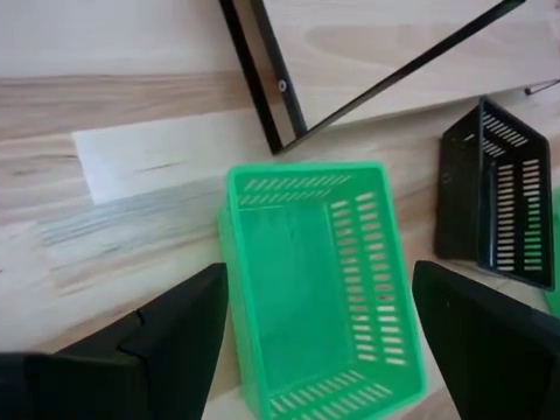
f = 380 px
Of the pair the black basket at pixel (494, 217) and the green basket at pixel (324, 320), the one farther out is the black basket.
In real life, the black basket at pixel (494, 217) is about 17 cm long.
